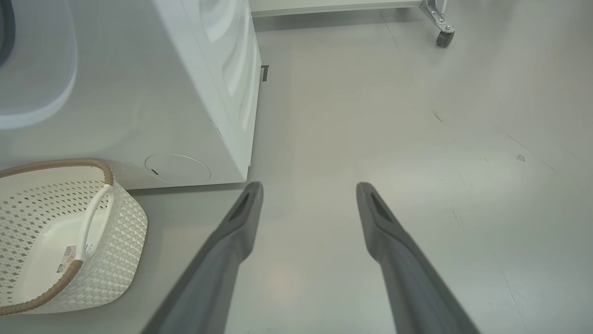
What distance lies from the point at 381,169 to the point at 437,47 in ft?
1.828

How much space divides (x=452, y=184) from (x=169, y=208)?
22.70 inches

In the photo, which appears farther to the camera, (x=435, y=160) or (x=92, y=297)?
(x=435, y=160)

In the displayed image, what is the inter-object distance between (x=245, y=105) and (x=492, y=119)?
596 mm

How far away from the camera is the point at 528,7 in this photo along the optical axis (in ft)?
2.981

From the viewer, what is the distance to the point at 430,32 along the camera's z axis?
32.13 inches

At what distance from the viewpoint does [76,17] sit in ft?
0.693

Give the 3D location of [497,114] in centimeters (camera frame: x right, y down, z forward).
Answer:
(50.5, -13.1, 57.6)

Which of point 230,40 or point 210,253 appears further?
point 230,40

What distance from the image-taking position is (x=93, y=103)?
29.4cm

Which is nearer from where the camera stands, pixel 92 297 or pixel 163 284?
pixel 92 297

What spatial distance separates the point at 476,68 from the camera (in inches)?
27.14

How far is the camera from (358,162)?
512 mm

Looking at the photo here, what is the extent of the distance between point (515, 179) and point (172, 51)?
639mm

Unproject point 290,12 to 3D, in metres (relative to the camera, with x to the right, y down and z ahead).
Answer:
(-0.021, -0.538, 0.816)

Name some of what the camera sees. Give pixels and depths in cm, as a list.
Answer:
- round cap (177, 167): 42.1 cm
- basket (53, 163): 37.8 cm

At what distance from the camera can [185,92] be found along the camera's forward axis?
290 mm

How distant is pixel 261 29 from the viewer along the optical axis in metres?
0.887
